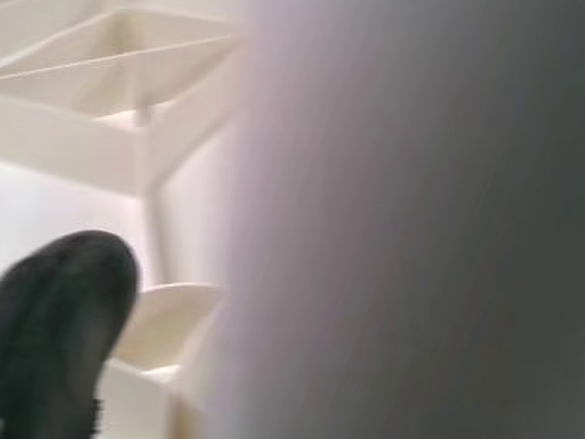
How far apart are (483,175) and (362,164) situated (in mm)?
18

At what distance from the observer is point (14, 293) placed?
0.067 m

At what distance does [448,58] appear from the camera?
0.078m

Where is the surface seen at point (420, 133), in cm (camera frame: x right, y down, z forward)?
(1.7, -1.2, 8.2)

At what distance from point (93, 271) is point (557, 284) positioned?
0.200ft

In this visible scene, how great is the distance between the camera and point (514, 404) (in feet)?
0.280

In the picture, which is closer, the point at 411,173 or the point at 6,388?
the point at 6,388

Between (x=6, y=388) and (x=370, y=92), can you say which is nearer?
(x=6, y=388)

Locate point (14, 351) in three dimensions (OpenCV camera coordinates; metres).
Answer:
(-0.030, 0.014, 0.062)

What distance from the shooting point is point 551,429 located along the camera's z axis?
0.280 feet

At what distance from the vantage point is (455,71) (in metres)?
0.077

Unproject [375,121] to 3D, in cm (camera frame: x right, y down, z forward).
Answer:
(1.2, -1.4, 8.7)

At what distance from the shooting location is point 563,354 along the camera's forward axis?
0.081 m

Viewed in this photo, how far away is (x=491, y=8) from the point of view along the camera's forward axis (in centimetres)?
7.3

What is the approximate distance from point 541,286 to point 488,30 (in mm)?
32

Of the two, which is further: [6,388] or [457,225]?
[457,225]

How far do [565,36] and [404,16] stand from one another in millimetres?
20

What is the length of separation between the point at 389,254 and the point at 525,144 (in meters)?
0.024

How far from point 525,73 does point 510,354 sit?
0.119 feet

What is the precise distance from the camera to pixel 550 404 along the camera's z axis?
0.084m

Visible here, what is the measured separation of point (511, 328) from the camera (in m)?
0.082
